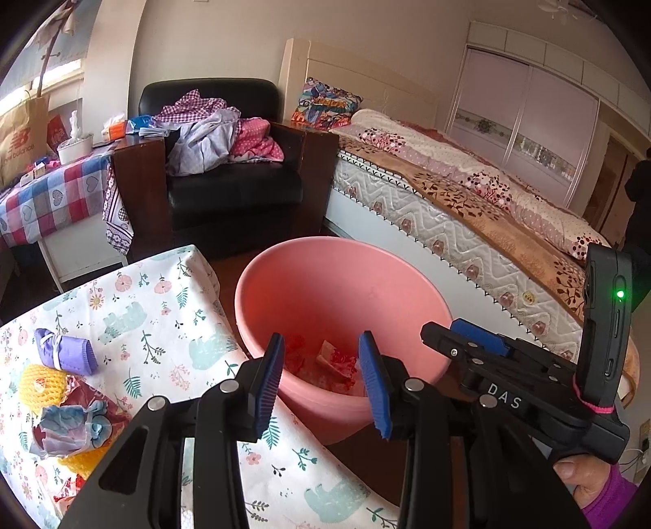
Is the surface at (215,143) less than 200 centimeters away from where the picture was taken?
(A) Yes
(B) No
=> A
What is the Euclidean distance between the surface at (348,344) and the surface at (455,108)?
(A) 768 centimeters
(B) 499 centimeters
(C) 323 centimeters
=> C
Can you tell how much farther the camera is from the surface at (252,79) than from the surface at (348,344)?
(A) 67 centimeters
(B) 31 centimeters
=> A
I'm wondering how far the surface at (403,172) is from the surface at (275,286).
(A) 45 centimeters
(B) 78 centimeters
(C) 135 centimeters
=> B
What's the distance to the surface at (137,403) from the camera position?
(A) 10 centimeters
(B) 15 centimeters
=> B
